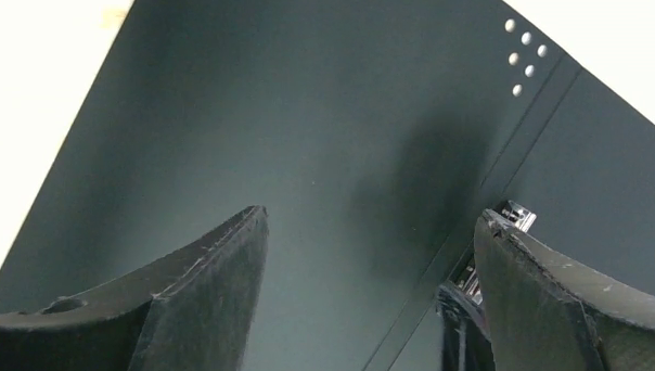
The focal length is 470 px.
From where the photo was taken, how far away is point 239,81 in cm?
26.5

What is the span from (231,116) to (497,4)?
0.18 m

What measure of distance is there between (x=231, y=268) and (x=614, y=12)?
313 millimetres

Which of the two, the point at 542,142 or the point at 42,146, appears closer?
the point at 42,146

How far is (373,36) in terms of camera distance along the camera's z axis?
0.27 m

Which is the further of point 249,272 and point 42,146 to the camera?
point 42,146

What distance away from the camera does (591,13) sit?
0.959 ft

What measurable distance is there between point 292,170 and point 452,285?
0.460 feet

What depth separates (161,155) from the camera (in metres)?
0.27

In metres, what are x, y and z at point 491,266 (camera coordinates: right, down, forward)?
(0.044, 0.022, 0.124)

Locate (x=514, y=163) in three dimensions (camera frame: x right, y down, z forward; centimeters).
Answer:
(13.2, -1.6, 31.9)

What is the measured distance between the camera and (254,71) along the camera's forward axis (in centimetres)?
26.4

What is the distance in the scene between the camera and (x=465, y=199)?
1.052 ft

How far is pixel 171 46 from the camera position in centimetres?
25.1

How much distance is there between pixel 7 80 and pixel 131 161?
0.07m

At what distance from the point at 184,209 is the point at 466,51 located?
7.76 inches

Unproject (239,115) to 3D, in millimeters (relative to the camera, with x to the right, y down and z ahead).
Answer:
(-50, -40, 271)

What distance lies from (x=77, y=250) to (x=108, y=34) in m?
0.12

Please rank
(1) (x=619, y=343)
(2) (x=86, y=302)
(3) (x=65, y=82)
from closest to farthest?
1. (1) (x=619, y=343)
2. (2) (x=86, y=302)
3. (3) (x=65, y=82)

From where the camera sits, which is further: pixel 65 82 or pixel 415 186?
pixel 415 186

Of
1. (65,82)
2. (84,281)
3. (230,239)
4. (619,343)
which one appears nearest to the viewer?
(619,343)

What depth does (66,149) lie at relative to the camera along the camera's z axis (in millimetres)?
260

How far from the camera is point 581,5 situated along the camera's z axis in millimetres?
289
